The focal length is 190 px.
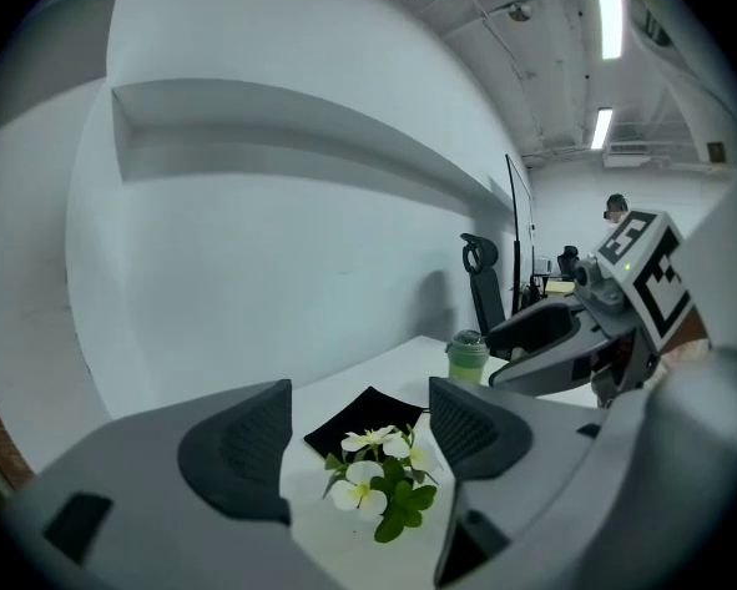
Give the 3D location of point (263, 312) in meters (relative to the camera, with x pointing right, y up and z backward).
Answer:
(-0.268, -0.046, -0.443)

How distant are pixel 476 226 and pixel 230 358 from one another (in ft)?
5.099

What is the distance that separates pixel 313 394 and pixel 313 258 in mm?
364

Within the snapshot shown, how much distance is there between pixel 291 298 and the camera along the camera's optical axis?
48.6cm

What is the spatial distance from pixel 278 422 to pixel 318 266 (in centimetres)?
48.5

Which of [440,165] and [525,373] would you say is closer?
[525,373]

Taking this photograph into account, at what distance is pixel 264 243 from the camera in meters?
0.426

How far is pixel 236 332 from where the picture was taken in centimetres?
40.2

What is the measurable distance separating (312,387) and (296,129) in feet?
2.364

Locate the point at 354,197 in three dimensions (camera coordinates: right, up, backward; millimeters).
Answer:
(-44, 321, -574)

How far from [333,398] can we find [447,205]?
1.044m

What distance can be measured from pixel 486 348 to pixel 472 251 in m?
0.571

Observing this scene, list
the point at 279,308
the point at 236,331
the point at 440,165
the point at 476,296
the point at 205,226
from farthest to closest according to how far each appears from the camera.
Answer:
the point at 440,165
the point at 476,296
the point at 279,308
the point at 236,331
the point at 205,226

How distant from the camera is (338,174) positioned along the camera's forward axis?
0.527 meters

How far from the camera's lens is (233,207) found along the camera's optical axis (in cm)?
36.5

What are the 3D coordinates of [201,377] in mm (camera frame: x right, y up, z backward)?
(-409, -208, -349)

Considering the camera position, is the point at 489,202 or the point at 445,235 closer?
the point at 445,235

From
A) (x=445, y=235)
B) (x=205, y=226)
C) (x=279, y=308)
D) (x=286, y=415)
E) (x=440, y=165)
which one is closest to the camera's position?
(x=286, y=415)

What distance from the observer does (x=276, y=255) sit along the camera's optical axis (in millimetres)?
449

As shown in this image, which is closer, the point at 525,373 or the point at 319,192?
the point at 525,373

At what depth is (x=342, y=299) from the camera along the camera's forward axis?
1.932 ft

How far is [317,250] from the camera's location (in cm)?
51.9

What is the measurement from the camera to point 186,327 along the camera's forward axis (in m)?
0.325
